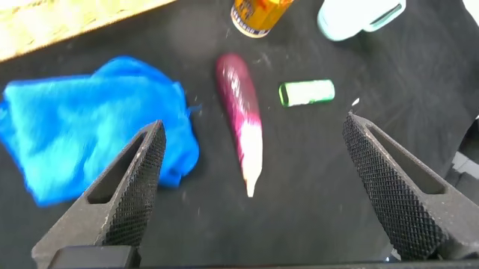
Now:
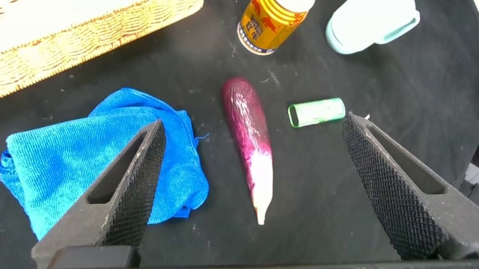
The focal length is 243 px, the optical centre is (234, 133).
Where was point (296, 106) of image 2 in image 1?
[286, 86]
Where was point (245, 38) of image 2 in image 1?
[238, 19]
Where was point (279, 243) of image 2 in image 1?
[268, 215]
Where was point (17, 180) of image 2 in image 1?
[13, 132]
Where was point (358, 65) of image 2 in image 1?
[348, 52]
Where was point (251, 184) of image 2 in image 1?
[241, 156]
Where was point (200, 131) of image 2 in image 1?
[192, 102]
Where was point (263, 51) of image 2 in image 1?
[255, 32]
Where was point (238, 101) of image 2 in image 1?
[230, 78]
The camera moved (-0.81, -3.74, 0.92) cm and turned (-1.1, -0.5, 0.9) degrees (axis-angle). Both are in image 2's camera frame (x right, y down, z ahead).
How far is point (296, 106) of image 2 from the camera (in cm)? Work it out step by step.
In image 1: (286, 86)
Lens distortion: small
With the camera's turn undone = (286, 86) rotated by (1.1, 0.5, -0.9) degrees = (288, 80)
Shift in y = 80 - 106 = -26 px
Pixels from centre = 80 - 133 = -53 px
Depth = (focal length * move down - pixels from centre * move ahead) / shift = (243 * (-3.74) - (-53) * 0.92) / (-26) = (-908.82 - (-48.76)) / (-26) = -860.06 / (-26) = 33.1 cm
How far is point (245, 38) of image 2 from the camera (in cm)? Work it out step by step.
In image 1: (238, 19)
Lens distortion: small
With the camera's turn undone = (238, 19) rotated by (1.1, 0.5, -0.9) degrees = (238, 13)
Shift in y = 13 - 38 = -25 px
Pixels from centre = 13 - 133 = -120 px
Depth = (focal length * move down - pixels from centre * move ahead) / shift = (243 * (-3.74) - (-120) * 0.92) / (-25) = (-908.82 - (-110.4)) / (-25) = -798.42 / (-25) = 31.9 cm
